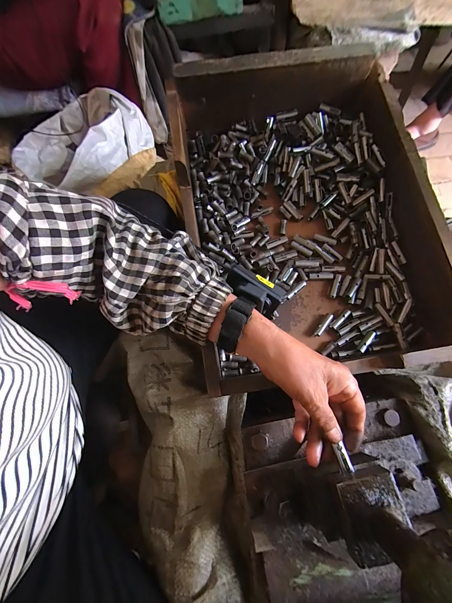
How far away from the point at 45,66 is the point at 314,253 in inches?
36.66

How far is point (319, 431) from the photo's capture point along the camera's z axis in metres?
0.255

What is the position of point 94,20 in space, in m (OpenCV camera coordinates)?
(-0.309, -0.666, 0.625)

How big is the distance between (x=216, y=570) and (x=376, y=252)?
466 millimetres

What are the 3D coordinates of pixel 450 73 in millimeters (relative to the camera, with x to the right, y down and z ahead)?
(703, -709, 752)

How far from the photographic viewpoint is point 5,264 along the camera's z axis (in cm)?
20.1

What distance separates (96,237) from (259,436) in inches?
11.35

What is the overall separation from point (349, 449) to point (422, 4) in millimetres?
1049

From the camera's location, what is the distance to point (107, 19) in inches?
24.95

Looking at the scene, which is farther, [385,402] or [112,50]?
[112,50]

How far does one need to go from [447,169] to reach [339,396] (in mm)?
1198

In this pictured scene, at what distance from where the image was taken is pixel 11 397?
22.4cm

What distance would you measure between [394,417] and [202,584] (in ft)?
0.960

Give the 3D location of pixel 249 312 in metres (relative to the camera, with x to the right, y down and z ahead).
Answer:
(0.026, 0.012, 0.255)

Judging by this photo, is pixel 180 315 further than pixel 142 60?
No

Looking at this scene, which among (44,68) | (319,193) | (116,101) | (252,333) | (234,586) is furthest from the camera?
(44,68)

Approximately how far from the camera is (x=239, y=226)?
40.0 centimetres

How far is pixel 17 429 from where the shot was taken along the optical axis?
230mm

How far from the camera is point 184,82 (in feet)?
1.213

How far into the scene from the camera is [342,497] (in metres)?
0.209

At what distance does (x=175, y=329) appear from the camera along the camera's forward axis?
303 mm

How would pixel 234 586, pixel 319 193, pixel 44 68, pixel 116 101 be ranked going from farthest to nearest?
pixel 44 68 → pixel 116 101 → pixel 319 193 → pixel 234 586

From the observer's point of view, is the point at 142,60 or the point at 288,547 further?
the point at 142,60
